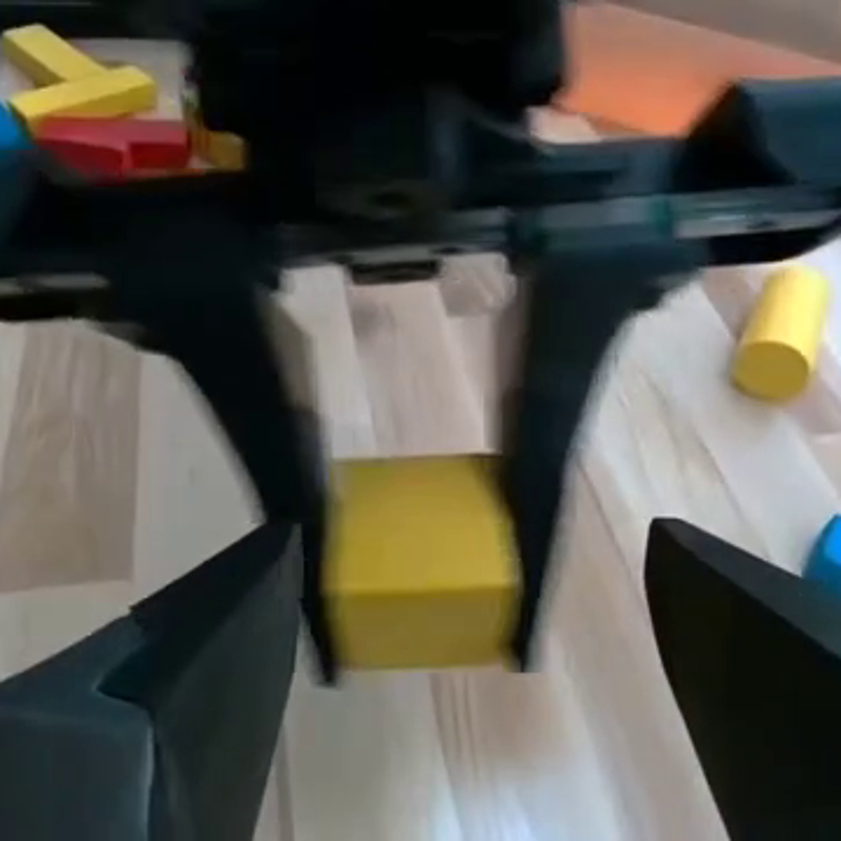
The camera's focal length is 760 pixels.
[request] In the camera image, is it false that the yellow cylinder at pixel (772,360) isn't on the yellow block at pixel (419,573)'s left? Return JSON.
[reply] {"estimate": "no"}
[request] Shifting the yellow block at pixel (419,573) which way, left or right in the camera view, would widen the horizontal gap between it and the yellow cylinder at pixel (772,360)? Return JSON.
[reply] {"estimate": "left"}
